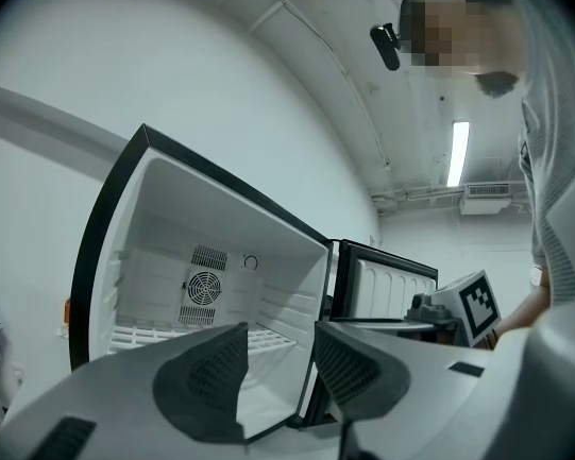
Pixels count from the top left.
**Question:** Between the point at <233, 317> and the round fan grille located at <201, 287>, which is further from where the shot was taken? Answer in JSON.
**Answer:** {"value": "point at <233, 317>"}

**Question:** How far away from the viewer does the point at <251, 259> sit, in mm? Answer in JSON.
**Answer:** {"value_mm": 465}

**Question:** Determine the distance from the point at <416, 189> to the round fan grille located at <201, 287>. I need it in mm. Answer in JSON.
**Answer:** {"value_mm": 3758}

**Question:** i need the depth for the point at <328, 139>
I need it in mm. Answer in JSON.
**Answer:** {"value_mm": 1839}

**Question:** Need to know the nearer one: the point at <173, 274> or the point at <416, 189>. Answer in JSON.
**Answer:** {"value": "point at <173, 274>"}

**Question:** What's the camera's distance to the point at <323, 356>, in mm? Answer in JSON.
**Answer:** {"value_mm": 78}

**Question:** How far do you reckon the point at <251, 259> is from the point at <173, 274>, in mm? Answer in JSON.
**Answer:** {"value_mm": 217}

